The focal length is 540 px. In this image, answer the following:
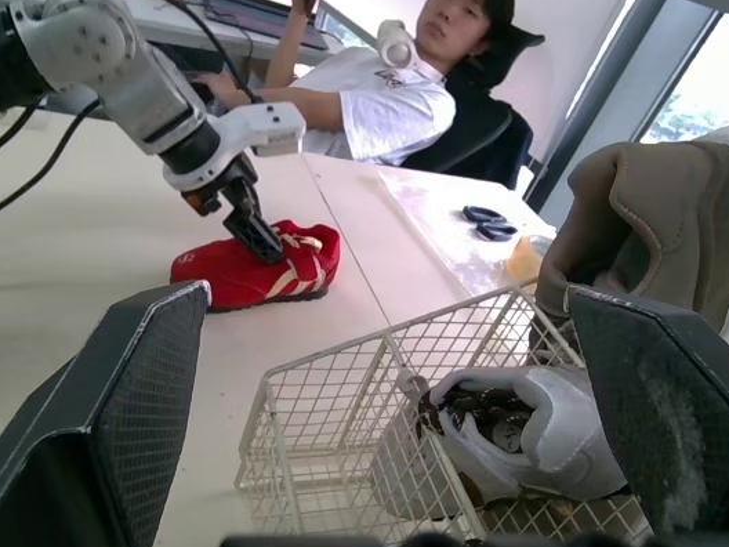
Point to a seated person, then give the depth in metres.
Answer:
(385, 94), 1.021 metres

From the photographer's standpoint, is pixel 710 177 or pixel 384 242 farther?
pixel 384 242

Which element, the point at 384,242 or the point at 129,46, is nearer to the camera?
the point at 129,46

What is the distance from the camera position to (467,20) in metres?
1.060

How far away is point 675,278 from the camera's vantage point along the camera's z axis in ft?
0.812

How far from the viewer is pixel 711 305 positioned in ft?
0.864

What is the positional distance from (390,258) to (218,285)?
247 millimetres

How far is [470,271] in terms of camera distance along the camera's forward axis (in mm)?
675

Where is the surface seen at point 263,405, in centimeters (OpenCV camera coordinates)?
(-5.9, 7.6, 30.7)

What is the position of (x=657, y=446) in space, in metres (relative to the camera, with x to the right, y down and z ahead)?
(0.040, 0.024, 0.073)

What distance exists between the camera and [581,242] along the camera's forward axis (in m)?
0.272

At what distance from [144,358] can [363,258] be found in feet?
1.829

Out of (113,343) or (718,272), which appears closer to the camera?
(113,343)

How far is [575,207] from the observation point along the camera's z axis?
0.903ft

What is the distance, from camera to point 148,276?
48.4 cm

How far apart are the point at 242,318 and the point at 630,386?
427mm

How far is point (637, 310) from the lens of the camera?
0.268 ft

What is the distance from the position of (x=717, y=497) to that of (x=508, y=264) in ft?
2.150
